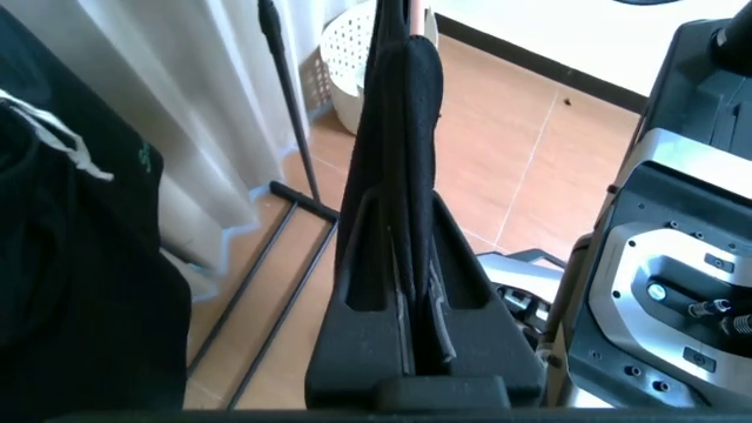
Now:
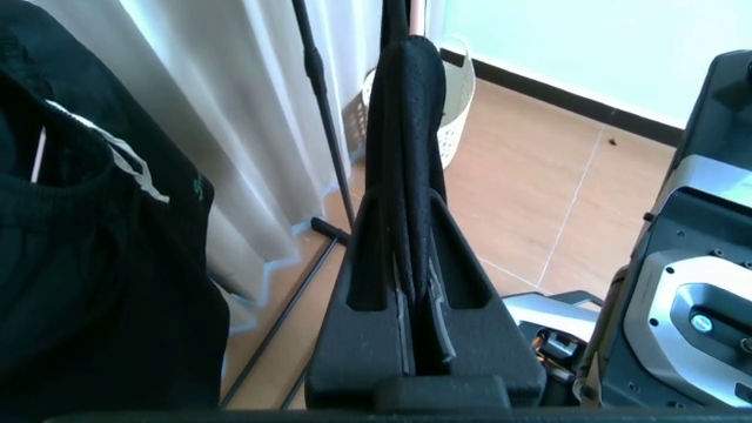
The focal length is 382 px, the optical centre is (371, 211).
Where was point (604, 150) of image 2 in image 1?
[559, 111]
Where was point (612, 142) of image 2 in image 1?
[567, 102]
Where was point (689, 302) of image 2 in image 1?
[647, 273]
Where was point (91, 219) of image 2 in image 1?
[17, 212]
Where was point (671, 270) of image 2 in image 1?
[633, 244]
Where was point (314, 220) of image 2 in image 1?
[273, 184]
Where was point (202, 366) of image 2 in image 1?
[165, 351]
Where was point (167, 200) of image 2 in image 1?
[110, 177]
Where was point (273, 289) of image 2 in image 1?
[233, 256]
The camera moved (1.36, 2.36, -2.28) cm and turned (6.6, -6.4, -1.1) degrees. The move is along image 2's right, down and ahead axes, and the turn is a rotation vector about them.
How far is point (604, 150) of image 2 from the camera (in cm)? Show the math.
Match in image 1: (559, 111)
Lens distortion: small
With the camera's turn undone = (559, 111) rotated by (-6.6, 6.4, 1.1) degrees = (612, 156)
Parallax in x = 612 - 604 = 8 px, too small to triangulate
Depth by eye: about 154.8 cm
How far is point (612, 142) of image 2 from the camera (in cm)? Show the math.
Match in image 1: (567, 102)
Lens distortion: small
With the camera's turn undone = (567, 102) rotated by (-6.6, 6.4, 1.1) degrees = (620, 147)
Parallax in x = 620 - 612 = 8 px, too small to triangulate
Depth by eye: about 156.3 cm
